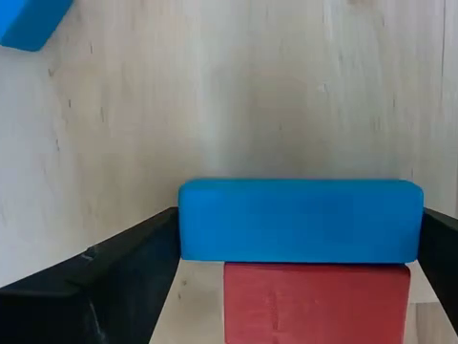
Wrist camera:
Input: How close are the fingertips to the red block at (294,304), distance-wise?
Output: Roughly 2.7 centimeters
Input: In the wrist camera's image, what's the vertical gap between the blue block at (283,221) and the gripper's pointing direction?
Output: Up: 0.9 centimeters
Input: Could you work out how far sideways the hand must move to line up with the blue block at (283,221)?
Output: Left: 0.8 centimeters
